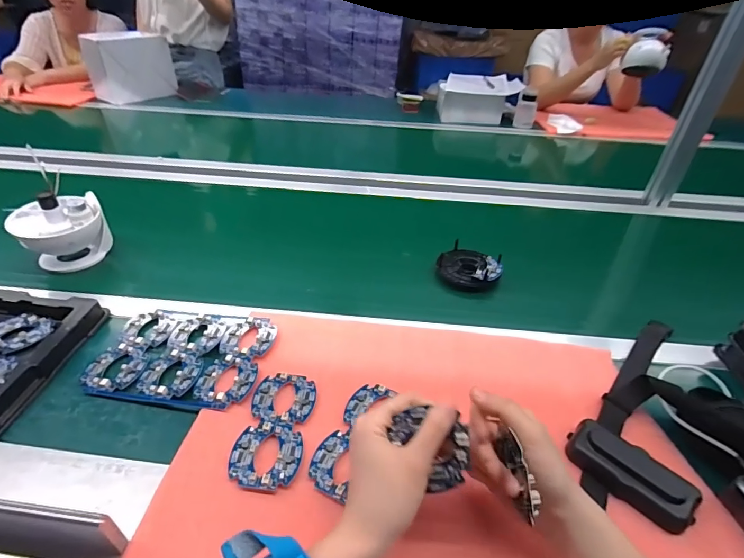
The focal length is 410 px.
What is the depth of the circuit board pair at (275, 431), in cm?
42.1
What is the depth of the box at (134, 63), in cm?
140.8
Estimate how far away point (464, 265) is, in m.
0.659
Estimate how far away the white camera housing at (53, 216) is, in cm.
64.8
